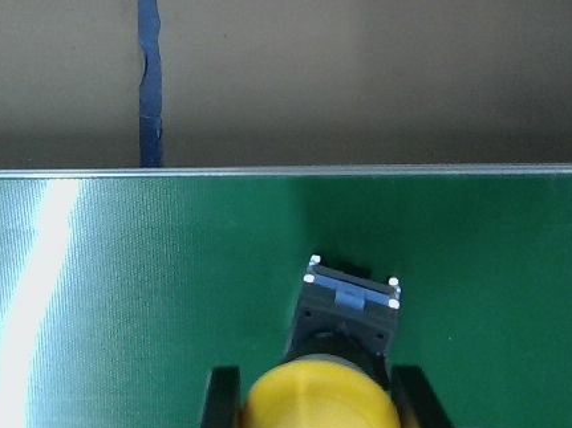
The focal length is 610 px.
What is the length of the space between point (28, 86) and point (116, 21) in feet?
0.159

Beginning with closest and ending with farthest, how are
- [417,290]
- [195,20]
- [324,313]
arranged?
[324,313]
[417,290]
[195,20]

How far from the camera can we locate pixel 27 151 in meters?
0.270

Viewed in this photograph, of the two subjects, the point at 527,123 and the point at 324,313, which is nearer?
the point at 324,313

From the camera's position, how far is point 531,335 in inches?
8.64

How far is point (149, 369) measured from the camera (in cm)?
21.8

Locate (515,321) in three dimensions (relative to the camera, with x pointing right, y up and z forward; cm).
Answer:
(8.0, -3.7, 21.8)

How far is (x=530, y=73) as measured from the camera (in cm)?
27.0

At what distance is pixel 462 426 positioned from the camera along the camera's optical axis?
224mm

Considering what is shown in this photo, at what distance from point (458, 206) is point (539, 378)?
0.069 metres

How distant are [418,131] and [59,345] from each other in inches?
6.74

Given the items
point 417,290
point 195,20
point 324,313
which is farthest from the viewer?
point 195,20

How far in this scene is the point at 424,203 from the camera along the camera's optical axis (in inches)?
8.28

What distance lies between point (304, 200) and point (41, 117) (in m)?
0.134

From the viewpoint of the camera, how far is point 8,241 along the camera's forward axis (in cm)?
20.9

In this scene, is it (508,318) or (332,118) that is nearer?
(508,318)

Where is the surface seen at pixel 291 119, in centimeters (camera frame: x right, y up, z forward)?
(0.2, 4.2, 27.1)

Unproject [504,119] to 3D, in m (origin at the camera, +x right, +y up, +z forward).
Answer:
(0.098, 0.042, 0.274)

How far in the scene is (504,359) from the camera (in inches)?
8.68

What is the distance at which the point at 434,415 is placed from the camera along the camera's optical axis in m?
0.134

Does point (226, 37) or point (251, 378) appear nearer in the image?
point (251, 378)

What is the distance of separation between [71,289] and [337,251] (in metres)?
0.093

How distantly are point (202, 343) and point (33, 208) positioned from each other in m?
0.074
